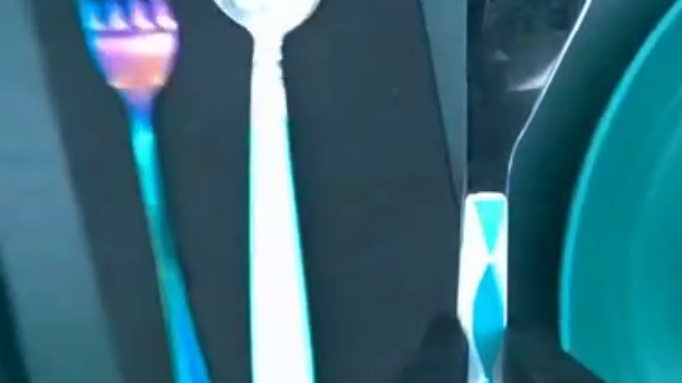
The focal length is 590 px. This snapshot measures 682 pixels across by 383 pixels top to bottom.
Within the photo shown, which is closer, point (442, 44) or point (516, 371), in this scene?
point (516, 371)

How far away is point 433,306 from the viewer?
7.98 inches

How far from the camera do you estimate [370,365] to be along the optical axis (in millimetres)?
204

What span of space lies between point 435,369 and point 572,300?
0.381 ft

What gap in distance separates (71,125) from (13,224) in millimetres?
37

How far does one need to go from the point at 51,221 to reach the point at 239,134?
0.065 m

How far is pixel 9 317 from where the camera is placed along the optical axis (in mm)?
203

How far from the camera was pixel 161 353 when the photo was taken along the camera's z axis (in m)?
0.204

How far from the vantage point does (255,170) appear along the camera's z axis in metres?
0.200

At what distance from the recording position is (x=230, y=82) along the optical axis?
199 mm

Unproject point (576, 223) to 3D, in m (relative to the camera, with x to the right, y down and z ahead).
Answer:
(0.073, 0.009, 0.173)

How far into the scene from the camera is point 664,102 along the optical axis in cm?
18.7

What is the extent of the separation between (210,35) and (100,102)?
0.132 ft

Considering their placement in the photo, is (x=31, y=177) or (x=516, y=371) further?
(x=31, y=177)

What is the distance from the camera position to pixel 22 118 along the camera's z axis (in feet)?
0.657

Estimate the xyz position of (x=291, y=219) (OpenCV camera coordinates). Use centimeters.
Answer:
(-1.6, 1.0, 20.1)

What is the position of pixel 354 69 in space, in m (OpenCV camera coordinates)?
(0.005, -0.040, 0.199)

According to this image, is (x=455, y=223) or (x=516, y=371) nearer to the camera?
(x=516, y=371)

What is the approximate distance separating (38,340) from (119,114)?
7.9 cm

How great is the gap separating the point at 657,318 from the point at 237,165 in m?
0.161

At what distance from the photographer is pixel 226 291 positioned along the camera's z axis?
20.3cm
